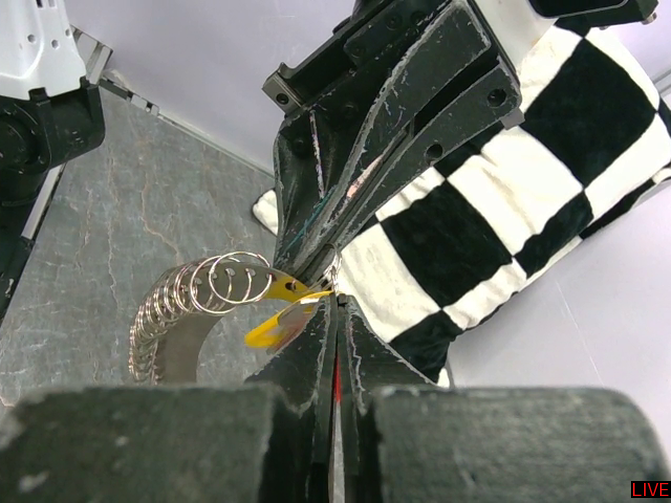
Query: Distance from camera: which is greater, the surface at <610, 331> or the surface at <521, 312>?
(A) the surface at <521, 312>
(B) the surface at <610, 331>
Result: A
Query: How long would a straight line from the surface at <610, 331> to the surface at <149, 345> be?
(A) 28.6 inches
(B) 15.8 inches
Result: A
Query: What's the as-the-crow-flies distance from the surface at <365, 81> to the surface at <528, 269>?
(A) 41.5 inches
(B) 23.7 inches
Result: B
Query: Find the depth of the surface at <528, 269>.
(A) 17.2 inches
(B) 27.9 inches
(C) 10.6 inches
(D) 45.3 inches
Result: B
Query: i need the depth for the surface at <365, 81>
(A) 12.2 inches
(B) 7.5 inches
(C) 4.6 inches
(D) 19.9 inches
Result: B
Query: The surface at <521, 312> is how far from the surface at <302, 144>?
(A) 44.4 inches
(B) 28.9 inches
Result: B
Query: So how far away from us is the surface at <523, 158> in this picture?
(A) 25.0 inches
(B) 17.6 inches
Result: A
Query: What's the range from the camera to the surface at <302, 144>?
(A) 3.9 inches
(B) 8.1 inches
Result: B
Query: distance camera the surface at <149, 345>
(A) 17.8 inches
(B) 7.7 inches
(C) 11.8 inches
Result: B
